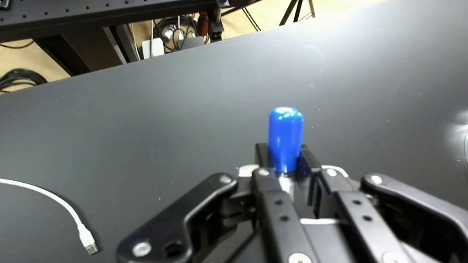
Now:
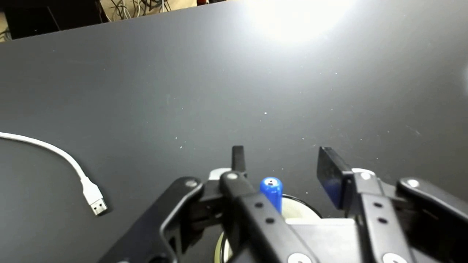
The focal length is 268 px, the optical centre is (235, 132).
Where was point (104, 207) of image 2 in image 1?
[95, 250]
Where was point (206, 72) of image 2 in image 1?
[189, 124]
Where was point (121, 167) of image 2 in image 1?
[110, 215]
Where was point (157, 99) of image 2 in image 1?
[143, 152]
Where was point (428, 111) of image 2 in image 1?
[395, 168]
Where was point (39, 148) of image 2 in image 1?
[46, 196]
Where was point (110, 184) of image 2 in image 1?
[101, 229]
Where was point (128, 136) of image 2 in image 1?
[116, 187]
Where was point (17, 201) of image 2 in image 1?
[31, 240]
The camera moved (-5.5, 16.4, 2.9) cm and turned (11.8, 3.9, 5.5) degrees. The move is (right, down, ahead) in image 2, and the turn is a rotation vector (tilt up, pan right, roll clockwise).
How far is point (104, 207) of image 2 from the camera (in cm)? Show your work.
Match in image 1: (95, 250)
Lens distortion: small
Without the rotation = (95, 250) rotated by (-11.8, -3.9, -5.5) degrees = (67, 348)
Disparity in y = 348 - 207 = 141 px
Pixels from centre = 348 - 132 = 216 px
Depth = (focal length * move down - pixels from centre * move ahead) / disparity = (268 * 16.4 - 216 * 2.9) / 141 = (4395.2 - 626.4) / 141 = 3768.8 / 141 = 26.7 cm
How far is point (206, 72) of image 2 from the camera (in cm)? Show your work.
Match in image 1: (189, 124)
Lens distortion: small
Without the rotation = (189, 124) rotated by (-11.8, -3.9, -5.5) degrees = (171, 185)
Disparity in y = 185 - 72 = 113 px
Pixels from centre = 185 - 132 = 53 px
Depth = (focal length * move down - pixels from centre * move ahead) / disparity = (268 * 16.4 - 53 * 2.9) / 113 = (4395.2 - 153.7) / 113 = 4241.5 / 113 = 37.5 cm
